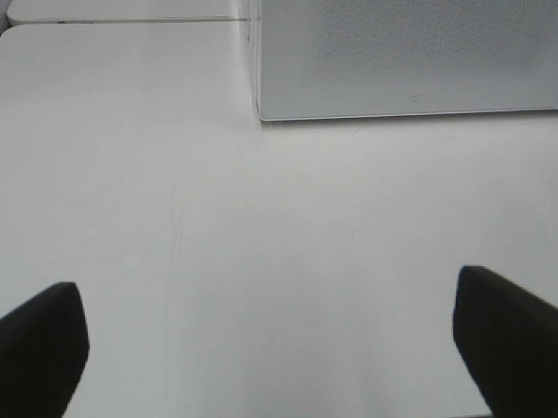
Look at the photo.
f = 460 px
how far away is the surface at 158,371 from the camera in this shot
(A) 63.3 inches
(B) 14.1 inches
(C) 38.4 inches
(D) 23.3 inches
(B) 14.1 inches

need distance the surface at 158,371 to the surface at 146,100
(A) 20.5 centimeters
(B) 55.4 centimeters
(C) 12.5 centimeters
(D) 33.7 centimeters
(D) 33.7 centimeters

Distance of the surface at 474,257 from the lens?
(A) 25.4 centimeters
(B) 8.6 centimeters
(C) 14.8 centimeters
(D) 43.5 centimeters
(D) 43.5 centimeters

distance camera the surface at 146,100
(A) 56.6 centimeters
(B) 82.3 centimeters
(A) 56.6 centimeters

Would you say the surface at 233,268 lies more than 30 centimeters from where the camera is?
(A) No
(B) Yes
(B) Yes

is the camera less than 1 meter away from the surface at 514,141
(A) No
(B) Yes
(B) Yes

